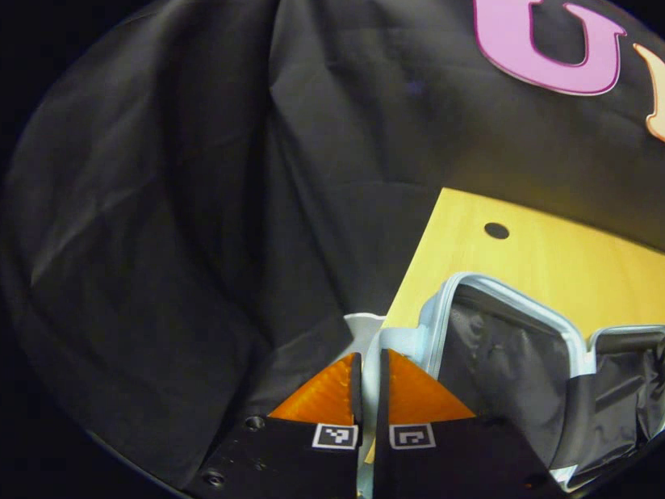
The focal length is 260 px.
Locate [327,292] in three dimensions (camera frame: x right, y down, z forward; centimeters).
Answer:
(-2.0, 16.3, 85.0)

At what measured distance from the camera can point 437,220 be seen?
0.495 metres

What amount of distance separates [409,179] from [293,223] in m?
0.331

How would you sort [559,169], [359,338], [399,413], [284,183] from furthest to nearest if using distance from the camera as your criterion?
[359,338]
[284,183]
[559,169]
[399,413]

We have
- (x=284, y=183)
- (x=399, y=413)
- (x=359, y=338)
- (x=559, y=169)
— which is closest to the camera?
(x=399, y=413)

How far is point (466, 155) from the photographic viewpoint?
1.556ft

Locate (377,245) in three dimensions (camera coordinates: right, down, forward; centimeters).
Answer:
(13.5, -1.2, 77.1)

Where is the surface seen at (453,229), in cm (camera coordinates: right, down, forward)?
(24.0, -4.6, 47.5)

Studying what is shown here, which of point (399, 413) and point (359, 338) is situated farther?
point (359, 338)

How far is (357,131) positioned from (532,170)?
0.412m

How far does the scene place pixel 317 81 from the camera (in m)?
0.470

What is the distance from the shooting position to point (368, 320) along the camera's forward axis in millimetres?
1004

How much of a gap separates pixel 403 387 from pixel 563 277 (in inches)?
19.10

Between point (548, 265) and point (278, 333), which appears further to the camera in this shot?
point (278, 333)

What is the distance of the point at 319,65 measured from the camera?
443 mm

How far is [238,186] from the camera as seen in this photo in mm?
561

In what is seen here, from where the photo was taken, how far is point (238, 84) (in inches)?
16.81

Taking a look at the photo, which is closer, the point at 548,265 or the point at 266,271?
the point at 548,265

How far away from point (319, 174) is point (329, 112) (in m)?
0.184

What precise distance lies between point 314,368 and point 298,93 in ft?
3.097

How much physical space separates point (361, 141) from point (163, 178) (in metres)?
0.446

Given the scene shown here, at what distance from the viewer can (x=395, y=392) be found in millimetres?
93

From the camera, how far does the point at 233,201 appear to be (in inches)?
22.44
